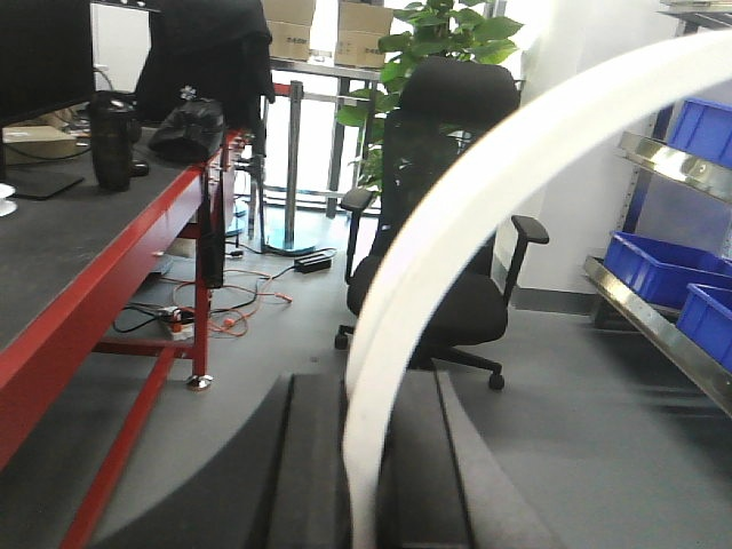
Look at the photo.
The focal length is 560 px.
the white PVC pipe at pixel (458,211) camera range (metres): 0.08
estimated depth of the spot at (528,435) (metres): 1.77
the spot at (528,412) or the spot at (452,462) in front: spot at (452,462)
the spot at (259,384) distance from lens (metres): 1.86
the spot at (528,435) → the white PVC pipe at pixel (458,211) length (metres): 1.87
